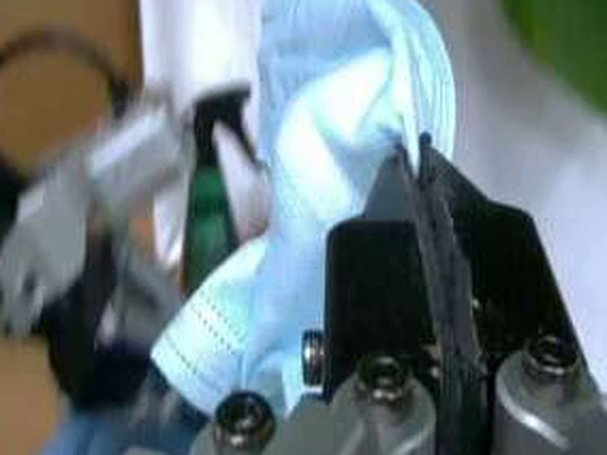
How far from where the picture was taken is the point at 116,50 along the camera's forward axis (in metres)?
0.951

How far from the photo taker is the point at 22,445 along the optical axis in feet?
2.383

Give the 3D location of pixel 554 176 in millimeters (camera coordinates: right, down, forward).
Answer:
(175, -27, 468)

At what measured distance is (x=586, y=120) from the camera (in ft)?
1.454

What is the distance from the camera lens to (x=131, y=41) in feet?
3.153

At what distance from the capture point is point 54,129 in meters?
0.938

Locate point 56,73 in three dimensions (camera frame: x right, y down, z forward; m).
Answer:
(-0.323, -0.152, 0.916)

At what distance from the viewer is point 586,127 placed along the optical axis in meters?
0.445

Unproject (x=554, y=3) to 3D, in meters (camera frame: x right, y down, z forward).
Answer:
(0.130, -0.087, 0.344)

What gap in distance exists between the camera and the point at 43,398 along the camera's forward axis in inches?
30.41

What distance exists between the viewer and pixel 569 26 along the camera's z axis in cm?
34.4

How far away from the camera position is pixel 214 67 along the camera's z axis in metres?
0.819
